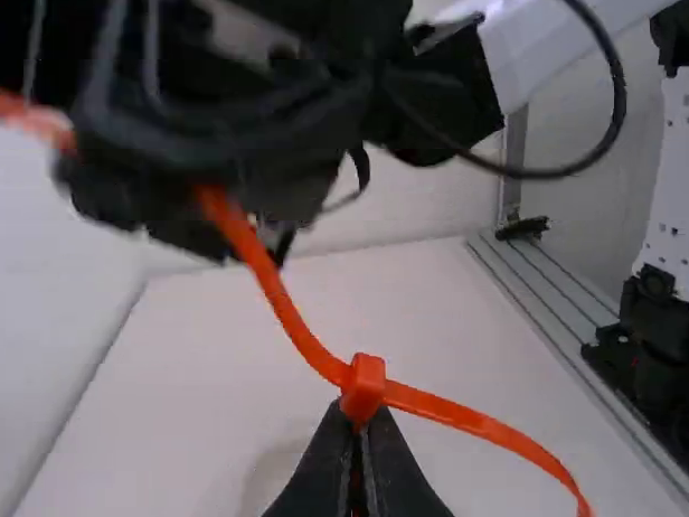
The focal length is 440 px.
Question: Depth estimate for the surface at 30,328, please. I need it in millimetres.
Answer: 578 millimetres.

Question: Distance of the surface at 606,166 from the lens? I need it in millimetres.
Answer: 946 millimetres.

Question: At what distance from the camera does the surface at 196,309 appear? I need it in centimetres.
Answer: 81.1 centimetres.

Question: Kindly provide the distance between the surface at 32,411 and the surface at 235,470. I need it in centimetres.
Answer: 28.1 centimetres.

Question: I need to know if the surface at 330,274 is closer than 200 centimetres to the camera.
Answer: Yep.

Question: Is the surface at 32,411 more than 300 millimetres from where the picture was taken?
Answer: Yep.

